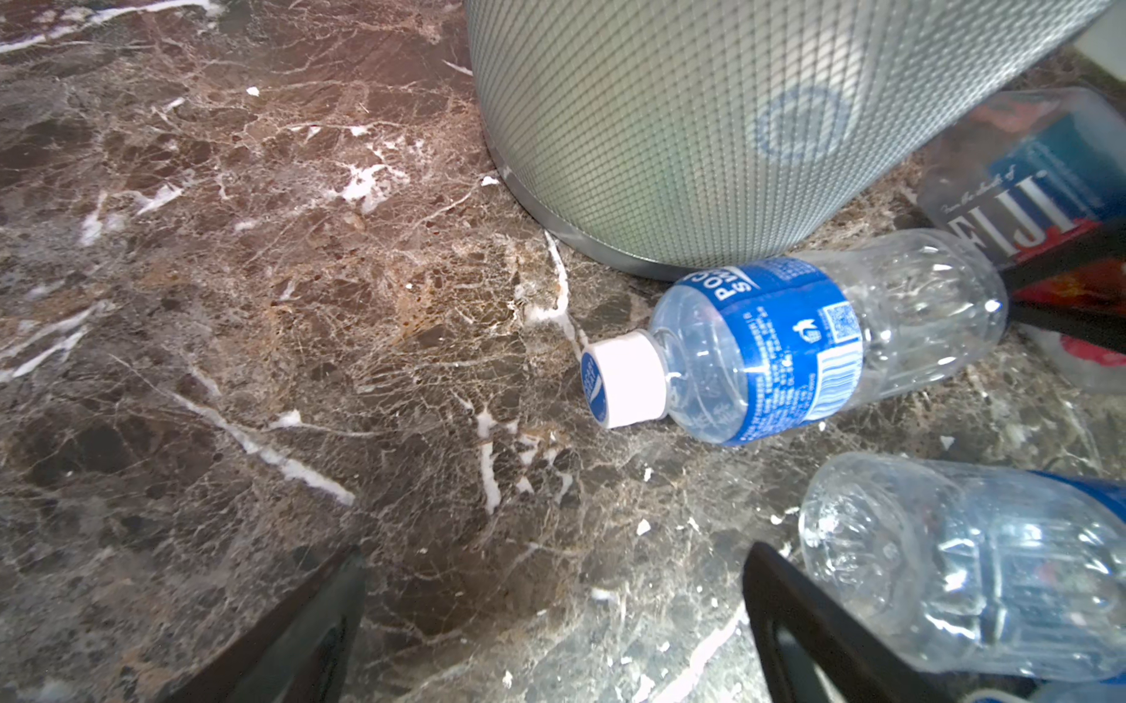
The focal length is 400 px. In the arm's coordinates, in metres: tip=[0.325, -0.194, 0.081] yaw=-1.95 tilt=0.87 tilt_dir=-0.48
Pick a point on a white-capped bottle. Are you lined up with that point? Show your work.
White-capped bottle: pixel (772, 343)
Where the gripper would land, going straight down: (526, 547)
Gap right in the picture ~ 0.073 m
Gap up in the picture ~ 0.057 m
Picture right, in the arm's axes = (cos(yaw), sin(yaw)) = (cos(-1.95), sin(-1.95)) = (-0.370, -0.929)
Picture up, in the arm's axes = (-sin(yaw), cos(yaw)) = (0.929, -0.370)
Move = gap right * picture right + gap up * picture up = 0.073 * (-0.370, -0.929) + 0.057 * (0.929, -0.370) = (0.026, -0.089) m
Target = tip + move = (0.325, -0.194) + (0.026, -0.089) = (0.351, -0.283) m
Length of the move = sqrt(0.026**2 + (-0.089)**2) = 0.093 m
Lined up (within 0.02 m)? 0.093 >= 0.02, so no
